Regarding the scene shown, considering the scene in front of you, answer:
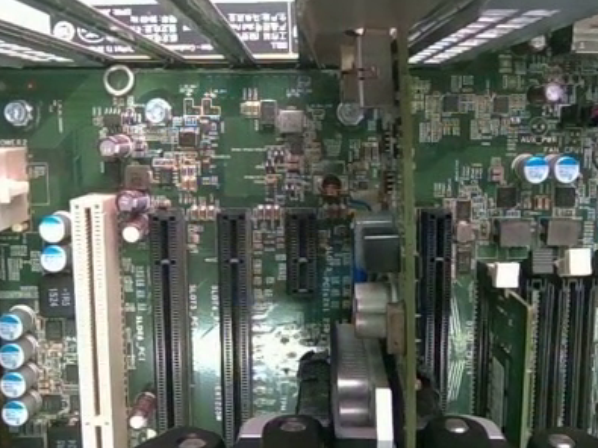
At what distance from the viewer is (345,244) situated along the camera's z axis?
18.7cm

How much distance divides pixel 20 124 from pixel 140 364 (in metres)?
0.082

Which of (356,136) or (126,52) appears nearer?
(126,52)

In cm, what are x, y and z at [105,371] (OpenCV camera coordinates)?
(-5.8, 4.4, 18.3)

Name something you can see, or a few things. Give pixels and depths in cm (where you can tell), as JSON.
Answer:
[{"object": "motherboard", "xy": [239, 185], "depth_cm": 18.4}, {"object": "gpu", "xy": [403, 276]}]

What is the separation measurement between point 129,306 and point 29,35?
92mm

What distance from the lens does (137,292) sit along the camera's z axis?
18.9cm

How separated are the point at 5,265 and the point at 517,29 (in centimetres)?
16.3

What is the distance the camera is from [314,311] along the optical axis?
19.0 cm

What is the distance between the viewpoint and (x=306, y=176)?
0.603 ft

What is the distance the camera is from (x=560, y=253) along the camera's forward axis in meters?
0.173

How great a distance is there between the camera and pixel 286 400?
19.5 centimetres

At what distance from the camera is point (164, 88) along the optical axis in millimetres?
180

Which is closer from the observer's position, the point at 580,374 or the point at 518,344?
the point at 518,344

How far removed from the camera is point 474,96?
18.0 cm

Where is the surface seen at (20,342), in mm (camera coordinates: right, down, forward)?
(-85, 36, 188)

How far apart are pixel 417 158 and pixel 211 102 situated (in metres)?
0.065
